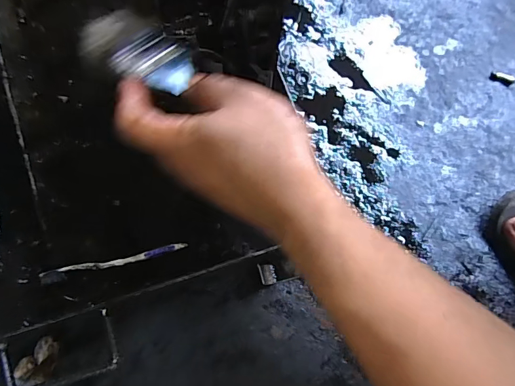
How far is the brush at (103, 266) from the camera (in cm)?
48.6
